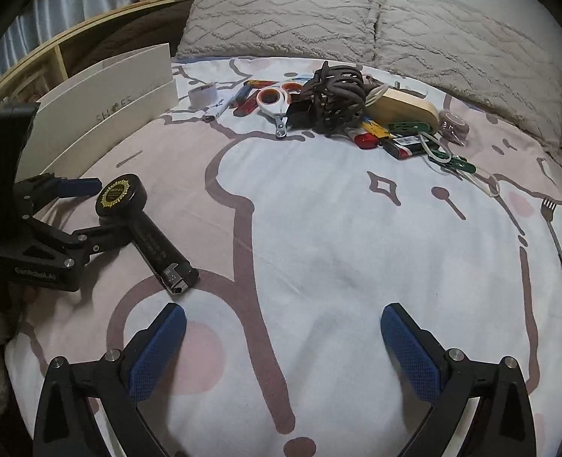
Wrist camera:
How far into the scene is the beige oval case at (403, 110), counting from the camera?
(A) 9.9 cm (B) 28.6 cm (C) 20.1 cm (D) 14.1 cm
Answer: C
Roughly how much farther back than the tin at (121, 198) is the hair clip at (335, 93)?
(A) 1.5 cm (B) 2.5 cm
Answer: B
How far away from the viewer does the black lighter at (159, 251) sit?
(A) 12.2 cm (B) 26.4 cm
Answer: A
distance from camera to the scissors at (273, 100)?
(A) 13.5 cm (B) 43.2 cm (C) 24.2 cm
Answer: C
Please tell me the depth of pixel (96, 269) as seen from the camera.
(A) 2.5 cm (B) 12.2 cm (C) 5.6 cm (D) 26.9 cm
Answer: B
